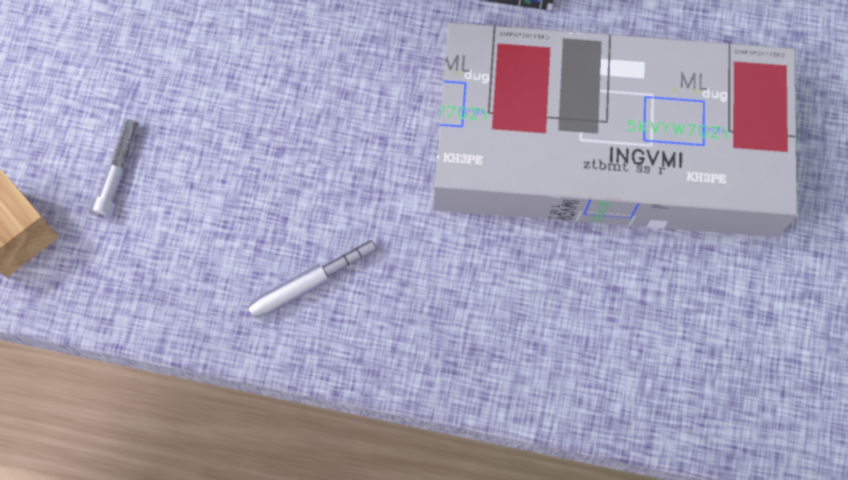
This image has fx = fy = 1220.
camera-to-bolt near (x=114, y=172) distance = 24.9in
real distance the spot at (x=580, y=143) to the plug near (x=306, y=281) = 6.1in
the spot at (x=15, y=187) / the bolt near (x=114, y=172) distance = 2.0in
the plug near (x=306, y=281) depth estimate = 24.2in
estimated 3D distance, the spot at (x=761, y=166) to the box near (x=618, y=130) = 2.9in
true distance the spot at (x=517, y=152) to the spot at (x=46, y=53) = 10.4in
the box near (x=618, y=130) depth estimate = 24.2in
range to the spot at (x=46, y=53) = 26.1in
